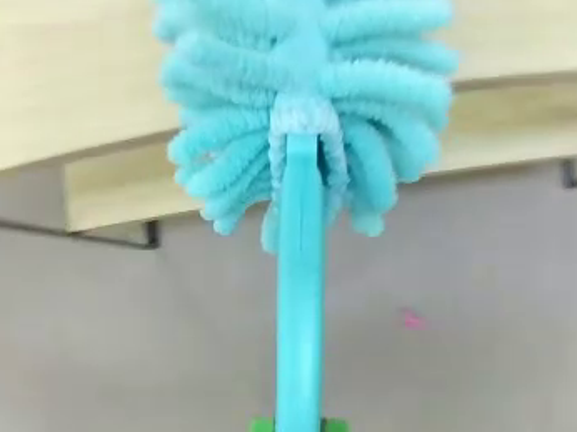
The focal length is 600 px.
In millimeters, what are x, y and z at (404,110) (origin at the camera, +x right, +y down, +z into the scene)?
(27, -25, 138)

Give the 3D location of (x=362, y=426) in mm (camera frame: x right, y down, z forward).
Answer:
(69, 190, 522)

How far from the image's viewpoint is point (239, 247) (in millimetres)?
553

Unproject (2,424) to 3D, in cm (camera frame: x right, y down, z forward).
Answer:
(-31.1, 22.2, 57.3)

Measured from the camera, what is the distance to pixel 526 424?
50.0 centimetres

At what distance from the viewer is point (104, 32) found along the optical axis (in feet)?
0.715

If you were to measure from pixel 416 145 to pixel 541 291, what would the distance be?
16.55 inches

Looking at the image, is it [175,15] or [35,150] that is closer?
[175,15]

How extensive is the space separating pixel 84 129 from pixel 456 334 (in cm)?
40.3

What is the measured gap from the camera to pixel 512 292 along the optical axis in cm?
51.4

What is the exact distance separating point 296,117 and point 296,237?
26mm

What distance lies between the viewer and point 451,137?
374 millimetres

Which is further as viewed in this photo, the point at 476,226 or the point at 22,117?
the point at 476,226

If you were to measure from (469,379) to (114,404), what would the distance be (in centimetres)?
34.3

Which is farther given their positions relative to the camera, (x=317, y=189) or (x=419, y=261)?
(x=419, y=261)

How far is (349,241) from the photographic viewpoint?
539 millimetres

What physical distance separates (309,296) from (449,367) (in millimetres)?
436

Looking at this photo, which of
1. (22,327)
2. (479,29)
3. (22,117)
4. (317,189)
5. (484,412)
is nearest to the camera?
(317,189)

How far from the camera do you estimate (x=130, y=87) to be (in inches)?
8.40

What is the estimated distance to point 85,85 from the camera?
8.52 inches

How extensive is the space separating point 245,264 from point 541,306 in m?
0.274

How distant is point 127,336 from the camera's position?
0.561 m

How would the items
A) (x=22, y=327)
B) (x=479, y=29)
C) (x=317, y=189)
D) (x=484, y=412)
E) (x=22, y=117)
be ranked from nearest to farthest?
(x=317, y=189), (x=479, y=29), (x=22, y=117), (x=484, y=412), (x=22, y=327)
